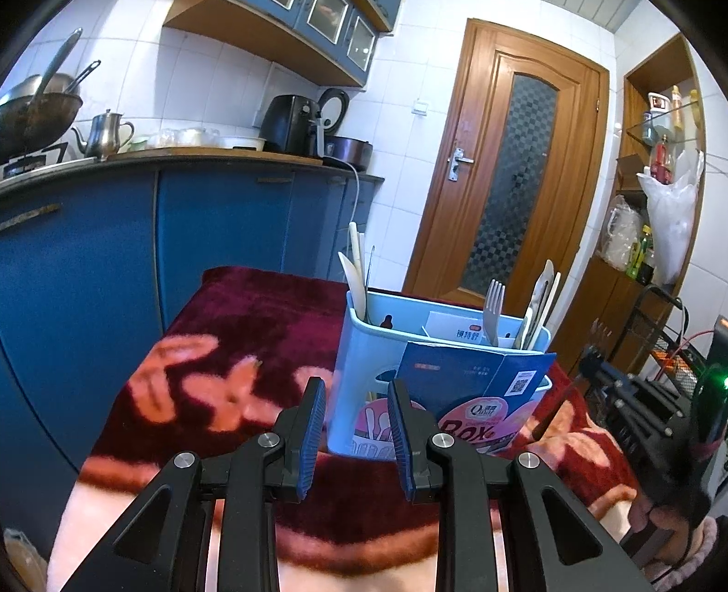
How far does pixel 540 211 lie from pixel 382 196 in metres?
0.86

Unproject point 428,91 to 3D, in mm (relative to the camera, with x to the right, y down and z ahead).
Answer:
(349, -1103, 1212)

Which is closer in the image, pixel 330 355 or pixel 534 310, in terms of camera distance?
pixel 534 310

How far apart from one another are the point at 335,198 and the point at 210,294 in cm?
85.4

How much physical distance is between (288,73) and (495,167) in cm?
116.3

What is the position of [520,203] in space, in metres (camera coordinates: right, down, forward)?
(0.799, -0.482, 1.244)

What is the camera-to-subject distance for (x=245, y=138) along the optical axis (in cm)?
83.1

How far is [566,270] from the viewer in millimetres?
1245

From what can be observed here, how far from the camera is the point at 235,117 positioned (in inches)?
38.51

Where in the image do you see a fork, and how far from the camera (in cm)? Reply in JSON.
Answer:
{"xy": [493, 310], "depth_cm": 20.8}

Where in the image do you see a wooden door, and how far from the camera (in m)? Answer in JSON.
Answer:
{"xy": [512, 172], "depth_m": 1.205}

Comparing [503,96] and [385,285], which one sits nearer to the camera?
[503,96]

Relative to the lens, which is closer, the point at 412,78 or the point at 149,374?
the point at 149,374

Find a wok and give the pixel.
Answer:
(34, 117)

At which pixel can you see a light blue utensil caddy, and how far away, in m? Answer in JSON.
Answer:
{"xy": [361, 366], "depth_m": 0.168}

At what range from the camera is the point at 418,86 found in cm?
121.9

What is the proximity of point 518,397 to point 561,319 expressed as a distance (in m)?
1.41

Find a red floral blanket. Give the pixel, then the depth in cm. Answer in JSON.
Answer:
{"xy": [236, 347], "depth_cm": 27.8}

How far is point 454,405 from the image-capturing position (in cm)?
17.1

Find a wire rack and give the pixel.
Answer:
(660,319)

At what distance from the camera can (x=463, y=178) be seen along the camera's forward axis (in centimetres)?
130.0

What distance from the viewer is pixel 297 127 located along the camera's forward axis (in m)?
0.97

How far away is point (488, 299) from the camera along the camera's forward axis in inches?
8.30
